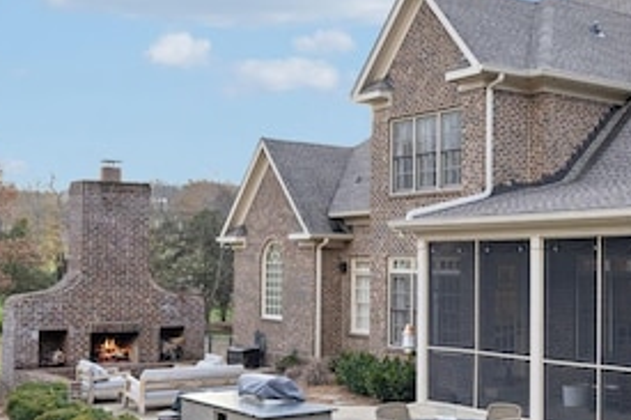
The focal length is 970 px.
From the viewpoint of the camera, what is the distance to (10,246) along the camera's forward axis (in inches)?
1909

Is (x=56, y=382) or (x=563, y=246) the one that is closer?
(x=563, y=246)

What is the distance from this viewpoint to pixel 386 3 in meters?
20.1

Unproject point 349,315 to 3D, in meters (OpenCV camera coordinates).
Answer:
(0.85, 2.57, 23.88)

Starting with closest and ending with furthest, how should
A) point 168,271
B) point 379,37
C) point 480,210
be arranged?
point 480,210, point 379,37, point 168,271

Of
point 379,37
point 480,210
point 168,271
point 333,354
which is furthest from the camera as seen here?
point 168,271

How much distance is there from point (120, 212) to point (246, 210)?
6601 mm

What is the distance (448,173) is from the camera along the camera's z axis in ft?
60.5

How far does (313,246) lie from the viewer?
80.0 feet

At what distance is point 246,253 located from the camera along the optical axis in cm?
2751

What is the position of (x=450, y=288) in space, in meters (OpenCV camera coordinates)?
(2.26, 1.30, 16.16)

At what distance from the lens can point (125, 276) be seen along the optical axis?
21.5m

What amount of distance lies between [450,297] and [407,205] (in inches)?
146

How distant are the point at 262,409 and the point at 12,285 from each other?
38932 mm

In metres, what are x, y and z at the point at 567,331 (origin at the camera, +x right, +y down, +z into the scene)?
(3.62, 1.75, 13.63)

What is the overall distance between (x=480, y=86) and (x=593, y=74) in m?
2.15

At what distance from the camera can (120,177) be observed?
2199 centimetres

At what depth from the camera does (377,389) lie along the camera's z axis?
18465 mm

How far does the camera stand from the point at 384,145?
2033cm

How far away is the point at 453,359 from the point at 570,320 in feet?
9.66

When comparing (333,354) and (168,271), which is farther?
(168,271)

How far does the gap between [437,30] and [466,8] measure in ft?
2.34

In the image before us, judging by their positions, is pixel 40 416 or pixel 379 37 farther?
pixel 379 37
